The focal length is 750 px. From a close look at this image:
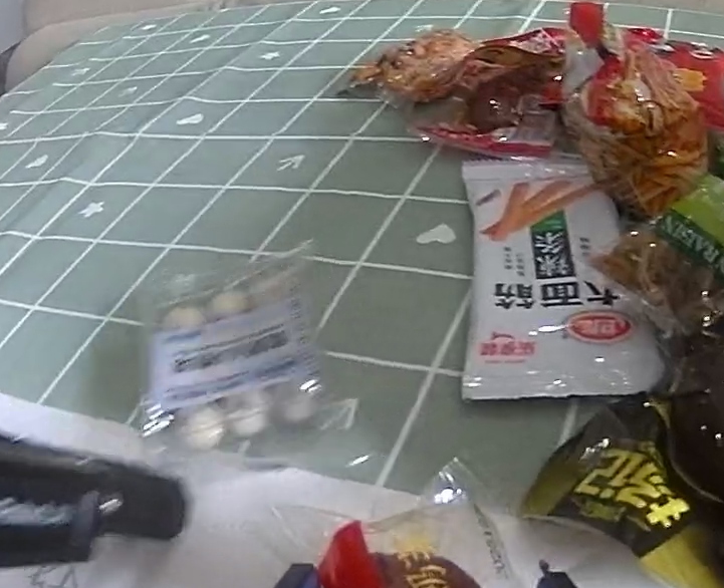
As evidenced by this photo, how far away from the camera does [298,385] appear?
0.24m

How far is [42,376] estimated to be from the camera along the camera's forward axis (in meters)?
0.28

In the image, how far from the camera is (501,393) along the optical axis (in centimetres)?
22.1

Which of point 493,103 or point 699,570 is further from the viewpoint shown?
point 493,103

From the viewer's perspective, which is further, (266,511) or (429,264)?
(429,264)

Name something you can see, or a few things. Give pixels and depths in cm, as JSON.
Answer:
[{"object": "white noodle-stick packet", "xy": [548, 286], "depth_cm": 24.9}, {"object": "dark yellow-lettered packet", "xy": [664, 507], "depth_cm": 15.2}]

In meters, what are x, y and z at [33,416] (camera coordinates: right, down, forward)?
(-0.124, 0.042, 0.261)

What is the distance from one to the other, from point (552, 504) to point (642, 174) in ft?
0.48

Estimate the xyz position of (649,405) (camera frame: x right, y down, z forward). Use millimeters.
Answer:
(76, 29, 189)

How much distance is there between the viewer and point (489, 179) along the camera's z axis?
317 millimetres

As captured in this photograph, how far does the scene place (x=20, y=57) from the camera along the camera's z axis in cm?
82.2

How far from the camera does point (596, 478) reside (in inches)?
6.74

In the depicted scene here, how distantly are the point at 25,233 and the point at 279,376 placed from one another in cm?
21.4

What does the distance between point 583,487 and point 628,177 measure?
144 millimetres

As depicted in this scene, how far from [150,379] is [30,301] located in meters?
0.10

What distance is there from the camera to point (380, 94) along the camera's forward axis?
418 mm

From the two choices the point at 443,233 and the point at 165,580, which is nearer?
the point at 165,580

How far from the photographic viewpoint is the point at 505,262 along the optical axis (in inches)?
10.31
